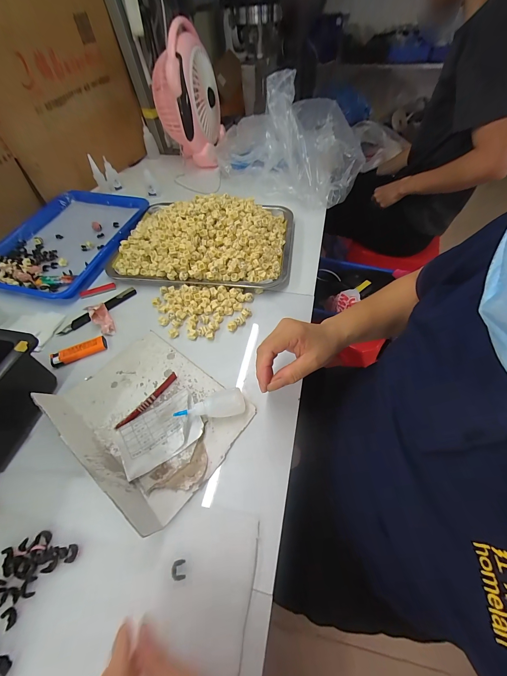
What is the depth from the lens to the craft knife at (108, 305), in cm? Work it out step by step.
Opposite edges: (56, 334), (135, 289)
True span across the line of sight ≈ 15.9 cm
Apparent span = √((135 - 56)² + (334 - 289)²) = 91 px
Focal length ≈ 270 px
Depth = focal length × true span / apparent span = 270 × 15.9 / 91 = 47.2 cm
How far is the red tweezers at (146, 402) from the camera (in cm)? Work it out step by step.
Opposite edges: (118, 429), (176, 375)
True span across the line of sight ≈ 10.9 cm
Apparent span = √((176 - 118)² + (429 - 375)²) = 79 px
Depth = focal length × true span / apparent span = 270 × 10.9 / 79 = 37.3 cm
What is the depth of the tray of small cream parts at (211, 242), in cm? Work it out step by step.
Opposite edges: (119, 245), (291, 257)
True span across the line of sight ≈ 34.1 cm
Apparent span = √((291 - 119)² + (257 - 245)²) = 172 px
Depth = focal length × true span / apparent span = 270 × 34.1 / 172 = 53.5 cm
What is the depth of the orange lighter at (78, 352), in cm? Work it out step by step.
Opposite edges: (50, 362), (106, 341)
True span across the line of sight ≈ 9.6 cm
Apparent span = √((106 - 50)² + (362 - 341)²) = 60 px
Depth = focal length × true span / apparent span = 270 × 9.6 / 60 = 43.2 cm
